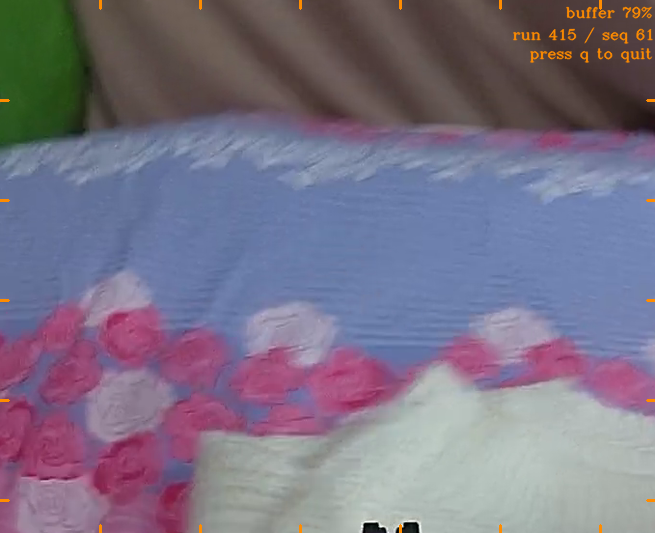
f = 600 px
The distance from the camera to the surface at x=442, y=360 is 23.4 cm.
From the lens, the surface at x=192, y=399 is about 21.7 cm away.
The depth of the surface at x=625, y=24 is 38.2 cm.
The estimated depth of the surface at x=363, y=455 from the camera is 16.9 cm.
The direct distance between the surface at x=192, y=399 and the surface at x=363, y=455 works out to 7.9 cm.
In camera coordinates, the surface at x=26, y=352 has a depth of 23.6 cm.
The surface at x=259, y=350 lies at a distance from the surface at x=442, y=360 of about 7.5 cm.
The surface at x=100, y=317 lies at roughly 24.9 cm from the camera.
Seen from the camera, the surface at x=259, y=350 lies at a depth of 23.8 cm.
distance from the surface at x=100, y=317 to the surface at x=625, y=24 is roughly 40.4 cm
